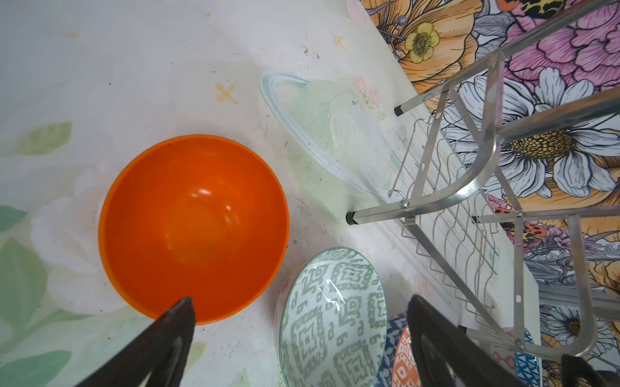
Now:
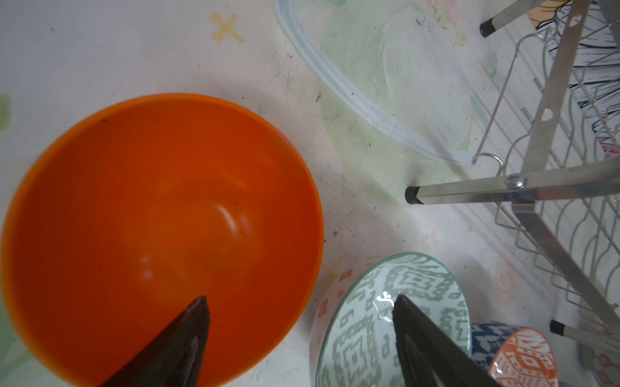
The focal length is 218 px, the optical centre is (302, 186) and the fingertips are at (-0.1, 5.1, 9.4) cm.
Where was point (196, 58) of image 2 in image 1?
[204, 111]
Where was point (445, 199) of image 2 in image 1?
[370, 218]
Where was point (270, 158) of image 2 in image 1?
[258, 180]
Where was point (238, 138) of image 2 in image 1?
[238, 165]
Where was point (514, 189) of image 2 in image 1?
[403, 209]
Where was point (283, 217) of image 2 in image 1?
[261, 220]
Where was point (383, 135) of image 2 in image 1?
[330, 174]
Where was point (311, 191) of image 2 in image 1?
[281, 200]
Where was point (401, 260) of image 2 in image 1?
[338, 255]
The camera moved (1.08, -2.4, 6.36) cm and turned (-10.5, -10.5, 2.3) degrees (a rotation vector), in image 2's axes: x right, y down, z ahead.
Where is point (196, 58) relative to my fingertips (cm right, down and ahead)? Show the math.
Same point in image 1: (204, 111)
Lens distortion: small
Without the rotation = (204, 111) rotated by (10.5, 10.5, -2.3) degrees = (239, 73)
Disparity in x = 239 - 196 = 43 px
Pixels from centre = 239 - 302 = -63 px
Depth = (focal length * move right - pixels from centre * move ahead) / disparity = (218 * 1.08 - (-63) * 6.36) / 43 = (235.44 - (-400.68)) / 43 = 636.12 / 43 = 14.8 cm
Right of the camera: about -7.2 cm
Down from the camera: about -8.1 cm
Offset = (right, down, depth) - fingertips = (-7.2, -8.1, 14.8) - (-0.1, 5.1, 9.4) = (-7.1, -13.2, 5.4) cm
Between the fingers? no
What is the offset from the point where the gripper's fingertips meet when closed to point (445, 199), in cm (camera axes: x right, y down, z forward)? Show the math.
Same point in image 1: (370, 218)
Lens distortion: small
Without the rotation = (370, 218) rotated by (10.5, 10.5, -2.3) degrees = (417, 175)
Disparity in x = 417 - 445 = -28 px
Pixels from centre = 417 - 302 = 115 px
Depth = (focal length * move right - pixels from centre * move ahead) / disparity = (218 * 1.08 - 115 * 6.36) / (-28) = (235.44 - 731.4) / (-28) = -495.96 / (-28) = 17.7 cm
Right of the camera = (x - centre x) * depth / focal length = (445 - 302) * 17.7 / 218 = 11.6 cm
Down from the camera = (y - centre y) * depth / focal length = (199 - 186) * 17.7 / 218 = 1.1 cm
Offset = (right, down, depth) - fingertips = (11.6, 1.1, 17.7) - (-0.1, 5.1, 9.4) = (11.7, -4.0, 8.3) cm
Between the fingers? no
